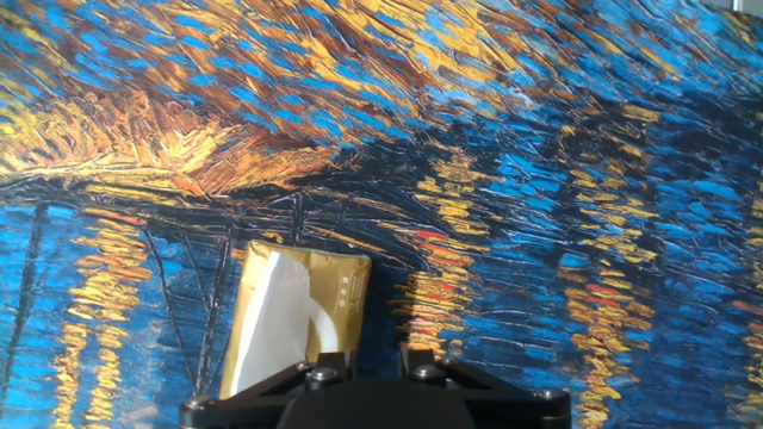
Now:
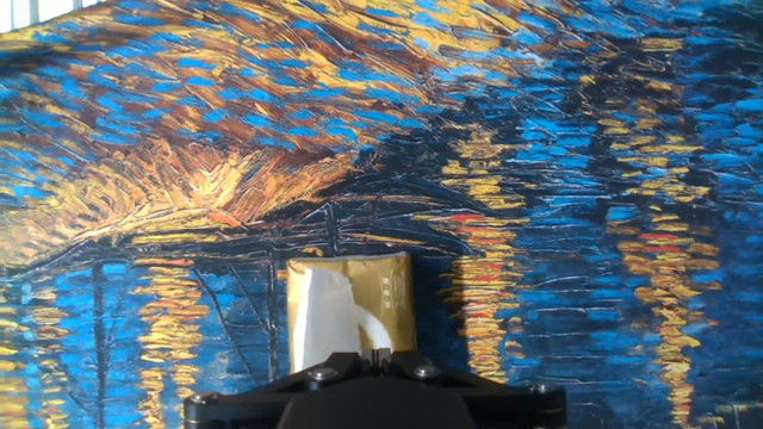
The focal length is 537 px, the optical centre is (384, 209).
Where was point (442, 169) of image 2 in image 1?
[418, 184]
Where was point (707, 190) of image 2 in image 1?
[654, 255]
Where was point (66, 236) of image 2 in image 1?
[14, 168]
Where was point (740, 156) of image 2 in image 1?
[689, 231]
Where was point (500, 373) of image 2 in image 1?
hidden
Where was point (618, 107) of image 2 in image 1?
[590, 162]
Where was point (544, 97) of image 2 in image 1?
[526, 137]
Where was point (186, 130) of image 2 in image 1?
[169, 88]
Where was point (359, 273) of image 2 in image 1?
[320, 267]
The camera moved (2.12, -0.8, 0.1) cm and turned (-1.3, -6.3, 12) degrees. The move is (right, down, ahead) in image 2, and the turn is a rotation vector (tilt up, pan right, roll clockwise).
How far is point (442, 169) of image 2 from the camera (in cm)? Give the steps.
Match in image 1: (418, 184)
Lens distortion: small
Without the rotation = (418, 184) rotated by (1.3, 6.3, -12) degrees = (470, 159)
Parallax in x = 470 - 442 = 28 px
Pixels from centre = 470 - 384 = 86 px
Depth = (focal length · move right - pixels from centre · move ahead) / parallax = (537 · 2.12 - 86 · 0.1) / 28 = (1138.44 - 8.6) / 28 = 1129.84 / 28 = 40.4 cm
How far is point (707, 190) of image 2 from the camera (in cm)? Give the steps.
Match in image 1: (654, 255)
Lens distortion: small
Without the rotation = (654, 255) rotated by (1.3, 6.3, -12) degrees = (735, 178)
Parallax in x = 735 - 707 = 28 px
Pixels from centre = 735 - 384 = 351 px
Depth = (focal length · move right - pixels from centre · move ahead) / parallax = (537 · 2.12 - 351 · 0.1) / 28 = (1138.44 - 35.1) / 28 = 1103.34 / 28 = 39.4 cm
